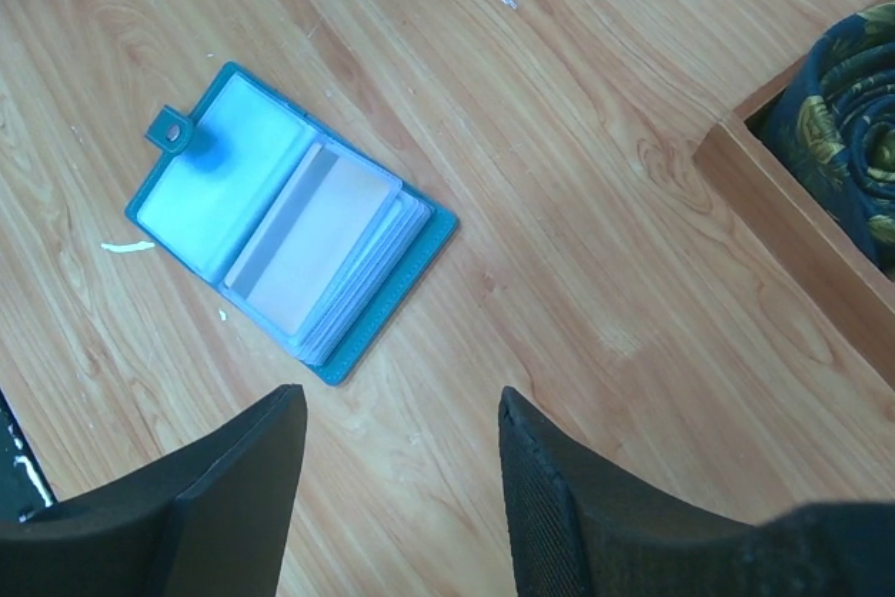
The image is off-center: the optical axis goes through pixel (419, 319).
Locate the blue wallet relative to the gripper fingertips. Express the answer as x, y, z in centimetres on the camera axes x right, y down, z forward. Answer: (-6.4, -7.2, 16.0)
